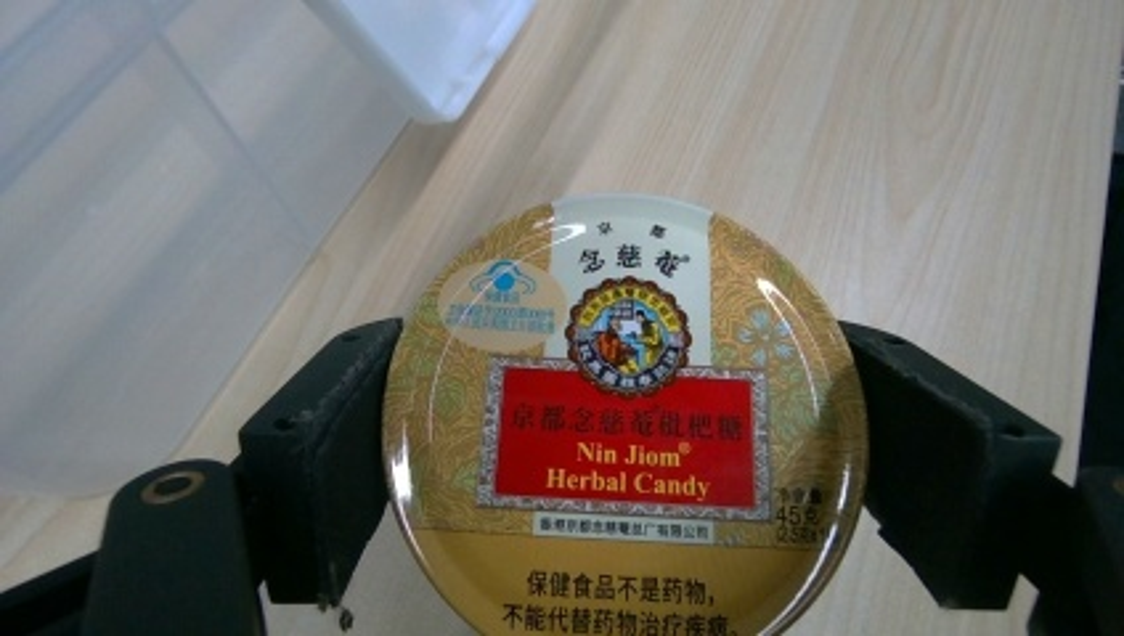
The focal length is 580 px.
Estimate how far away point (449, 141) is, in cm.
20.1
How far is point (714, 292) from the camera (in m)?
0.081
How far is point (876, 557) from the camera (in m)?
0.162
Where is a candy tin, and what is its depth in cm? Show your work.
Position in the image: (626, 414)
Opposite edges: (385, 411), (862, 417)
Span in the image = sqrt((862 - 385)**2 + (417 - 411)**2) = 477 px
Physical span ~ 6.5 cm
Depth = focal length * physical span / span in the image = 580 * 6.5 / 477 = 7.9 cm
